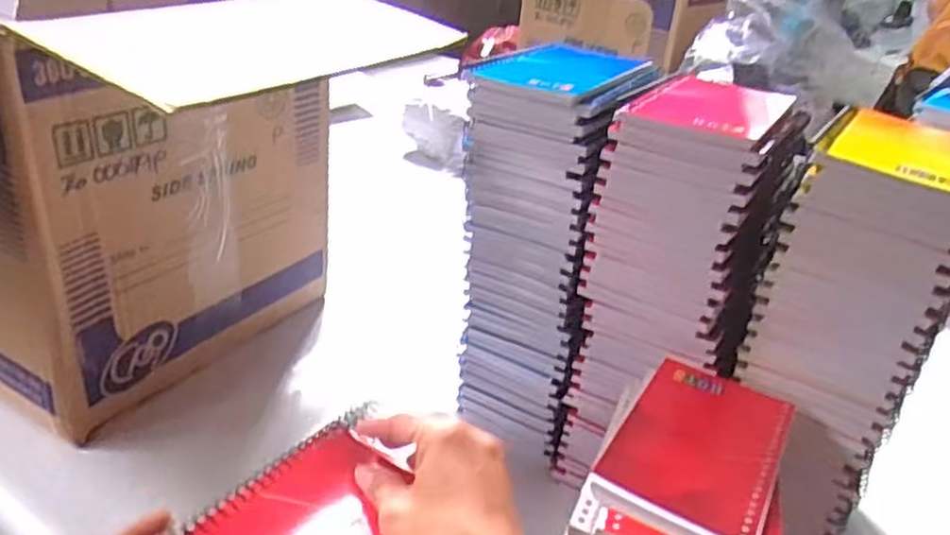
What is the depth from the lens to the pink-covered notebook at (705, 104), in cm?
47.2
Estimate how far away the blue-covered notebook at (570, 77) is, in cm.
52.5
